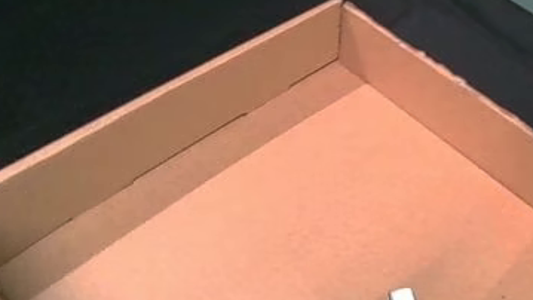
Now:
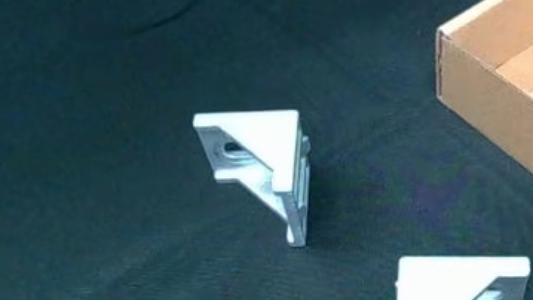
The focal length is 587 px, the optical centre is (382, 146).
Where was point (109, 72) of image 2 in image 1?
out of view
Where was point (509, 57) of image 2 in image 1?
[79, 212]
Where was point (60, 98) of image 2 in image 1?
out of view
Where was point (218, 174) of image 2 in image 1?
out of view
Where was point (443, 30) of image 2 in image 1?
out of view
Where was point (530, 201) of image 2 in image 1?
out of view
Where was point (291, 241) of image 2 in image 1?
out of view
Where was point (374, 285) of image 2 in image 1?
out of view
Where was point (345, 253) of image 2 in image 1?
out of view
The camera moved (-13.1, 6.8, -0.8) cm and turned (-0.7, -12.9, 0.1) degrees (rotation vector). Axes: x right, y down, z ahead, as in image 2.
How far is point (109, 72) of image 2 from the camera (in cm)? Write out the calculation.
In image 1: out of view, so can't triangulate
Depth by eye ~ 28.9 cm
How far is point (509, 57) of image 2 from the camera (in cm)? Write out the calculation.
In image 1: (79, 212)
Lens distortion: small
With the camera's turn undone = (79, 212) rotated by (0.7, 12.9, -0.1) degrees = (232, 200)
Disparity in x = 232 - 509 = -277 px
Pixels from centre = 232 - 382 = -150 px
Depth = (focal length * move right - pixels from centre * move ahead) / disparity = (587 * (-13.1) - (-150) * (-0.8)) / (-277) = (-7689.7 - 120) / (-277) = -7809.7 / (-277) = 28.2 cm
